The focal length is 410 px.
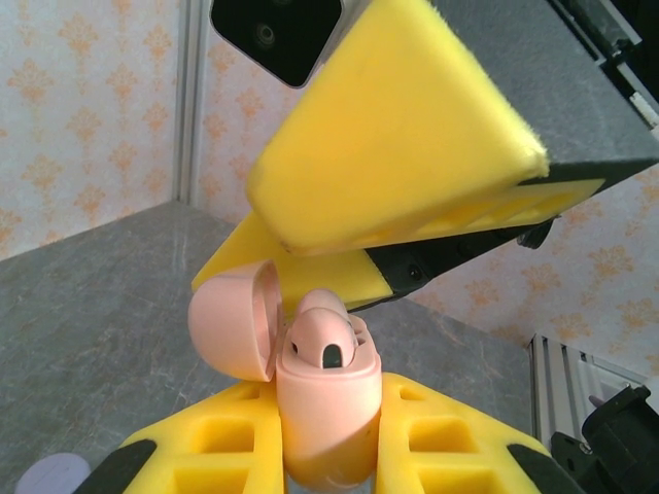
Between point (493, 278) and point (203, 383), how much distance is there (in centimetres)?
47.8

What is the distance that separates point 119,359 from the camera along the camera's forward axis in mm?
444

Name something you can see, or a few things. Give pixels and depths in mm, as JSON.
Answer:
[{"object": "pink case", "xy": [327, 413], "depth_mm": 67}, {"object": "pink earbud", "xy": [327, 345], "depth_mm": 71}]

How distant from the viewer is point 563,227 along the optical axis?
1.950 ft

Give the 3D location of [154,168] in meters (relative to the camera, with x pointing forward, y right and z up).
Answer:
(0.779, -0.327, 0.154)

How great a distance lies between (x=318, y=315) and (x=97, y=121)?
2.280 ft

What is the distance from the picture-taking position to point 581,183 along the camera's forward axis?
0.213 ft

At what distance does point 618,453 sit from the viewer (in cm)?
33.0

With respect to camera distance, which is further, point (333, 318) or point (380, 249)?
point (380, 249)

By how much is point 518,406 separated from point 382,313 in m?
0.220

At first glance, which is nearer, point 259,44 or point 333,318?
point 333,318

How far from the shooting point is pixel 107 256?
60.4 centimetres

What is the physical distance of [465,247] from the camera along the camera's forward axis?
0.444 ft

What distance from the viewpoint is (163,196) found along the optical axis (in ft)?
2.711

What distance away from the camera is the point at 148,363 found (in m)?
0.448

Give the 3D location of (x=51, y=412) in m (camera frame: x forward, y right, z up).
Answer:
(0.375, -0.255, -0.154)

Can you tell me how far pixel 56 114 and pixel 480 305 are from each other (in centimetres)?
72.0

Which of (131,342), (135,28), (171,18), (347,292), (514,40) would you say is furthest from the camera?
(171,18)
